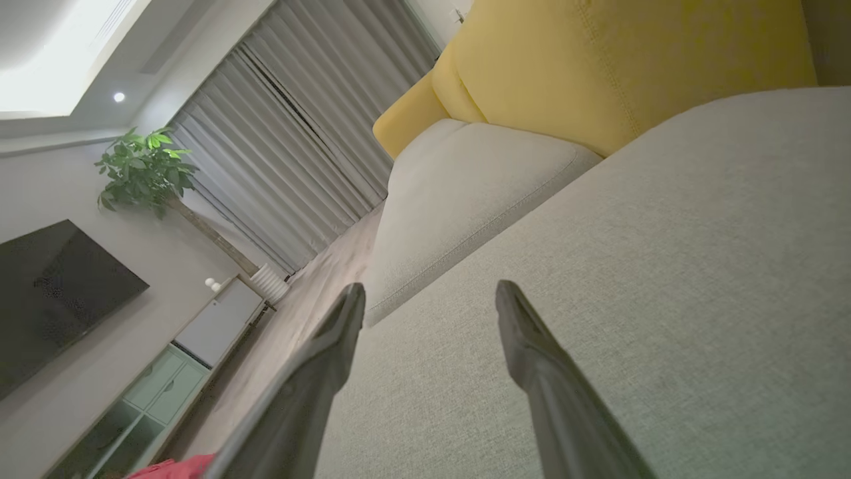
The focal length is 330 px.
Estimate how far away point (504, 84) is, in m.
0.874
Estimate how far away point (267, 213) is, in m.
3.694
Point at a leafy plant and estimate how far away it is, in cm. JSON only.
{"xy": [143, 169], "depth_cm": 263.6}
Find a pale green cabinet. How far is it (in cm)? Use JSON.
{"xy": [173, 372], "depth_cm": 199.2}
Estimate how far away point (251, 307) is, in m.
2.794
